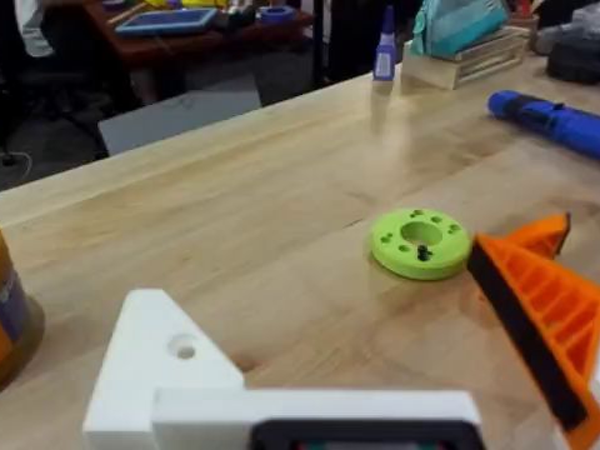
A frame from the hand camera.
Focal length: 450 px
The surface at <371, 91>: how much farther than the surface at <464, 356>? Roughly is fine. Roughly 0.41 metres
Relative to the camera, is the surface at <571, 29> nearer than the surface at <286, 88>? Yep
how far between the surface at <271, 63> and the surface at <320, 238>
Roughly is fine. Roughly 2.67 metres
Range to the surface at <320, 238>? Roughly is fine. Roughly 0.47 metres
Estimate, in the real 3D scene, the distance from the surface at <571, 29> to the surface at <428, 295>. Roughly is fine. Roughly 0.61 metres
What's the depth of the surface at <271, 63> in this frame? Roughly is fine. Roughly 2.91 metres
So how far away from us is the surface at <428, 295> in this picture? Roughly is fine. Roughly 0.40 metres
